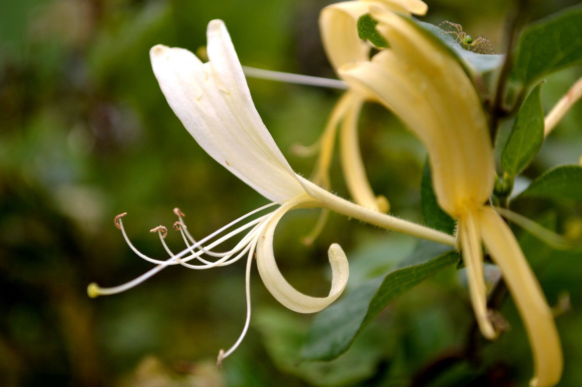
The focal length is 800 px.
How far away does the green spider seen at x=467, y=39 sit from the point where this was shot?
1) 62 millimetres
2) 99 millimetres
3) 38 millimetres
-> 2
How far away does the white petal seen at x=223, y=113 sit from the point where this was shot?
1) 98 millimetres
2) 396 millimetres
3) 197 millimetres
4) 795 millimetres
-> 1
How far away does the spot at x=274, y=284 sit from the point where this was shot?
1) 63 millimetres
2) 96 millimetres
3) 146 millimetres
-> 2
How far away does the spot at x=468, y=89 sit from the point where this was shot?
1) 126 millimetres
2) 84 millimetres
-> 2
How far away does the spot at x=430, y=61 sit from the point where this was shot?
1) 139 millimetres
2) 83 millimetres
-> 2
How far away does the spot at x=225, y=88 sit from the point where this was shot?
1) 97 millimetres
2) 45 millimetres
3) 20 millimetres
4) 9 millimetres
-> 1
